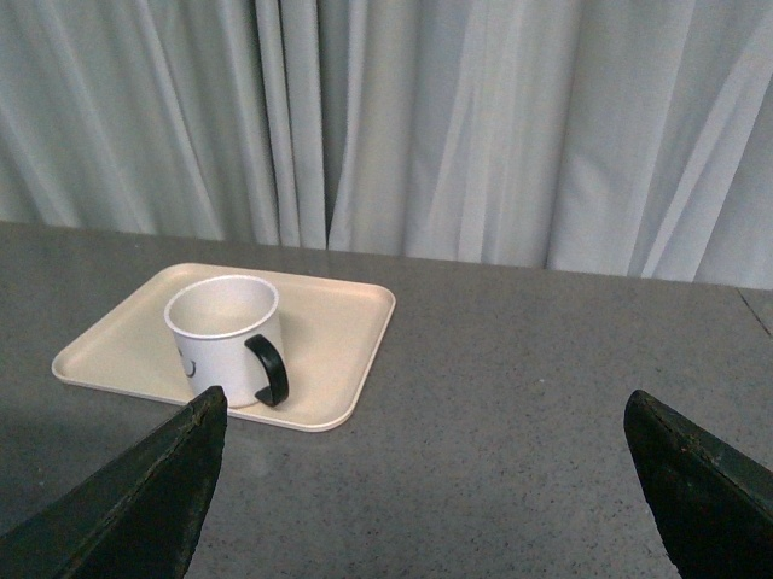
Query: For a 210 mm opening, is the mug narrow enough? Write 1 for yes and 0 for no.
Result: 1
Query: Before I go further, how long is the mug? A rough figure will do. Use a full sentence.
Result: The overall length of the mug works out to 120 mm.
Query: Please report the distance between the lens and the mug. A rough figure will do. Use a full sentence.
Result: The distance between the lens and the mug is 463 mm.
